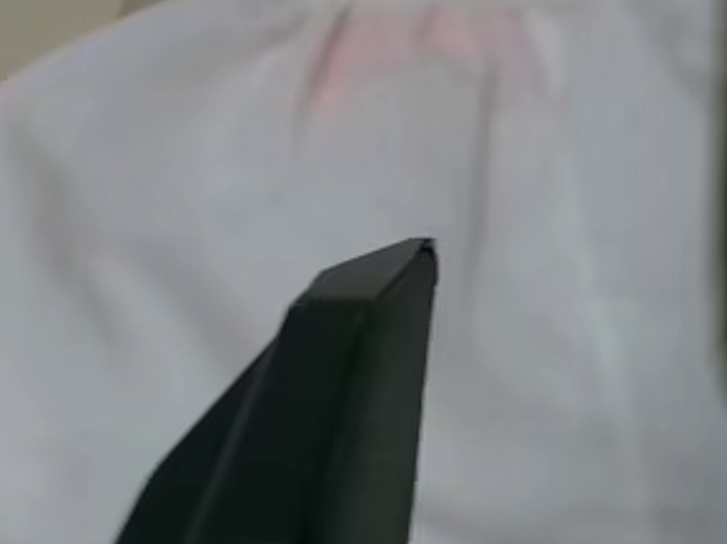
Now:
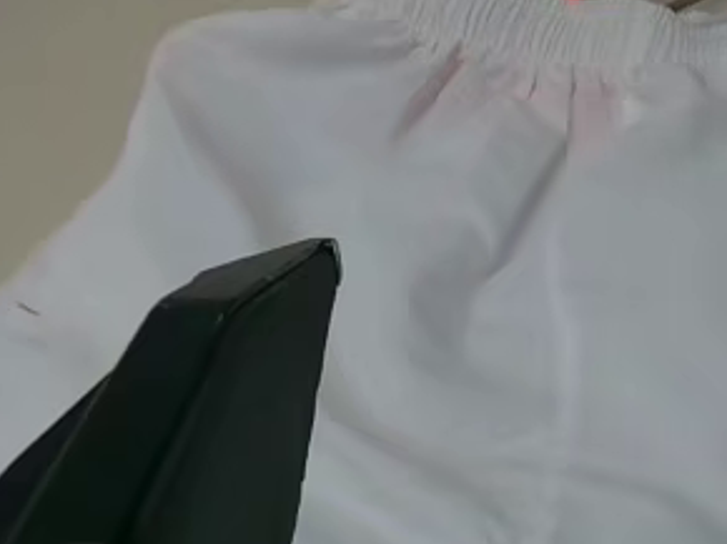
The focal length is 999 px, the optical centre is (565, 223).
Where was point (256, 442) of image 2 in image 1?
on the gripper
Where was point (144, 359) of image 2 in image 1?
on the gripper
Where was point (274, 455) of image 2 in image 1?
on the gripper
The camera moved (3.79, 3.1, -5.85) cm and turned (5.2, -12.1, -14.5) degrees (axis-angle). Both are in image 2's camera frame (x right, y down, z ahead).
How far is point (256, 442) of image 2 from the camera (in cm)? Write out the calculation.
Same point in image 1: it moves with the camera, so can't triangulate
Estimated depth ≈ 8.0 cm
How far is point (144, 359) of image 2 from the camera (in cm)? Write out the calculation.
Same point in image 1: it moves with the camera, so can't triangulate
Estimated depth ≈ 7.4 cm
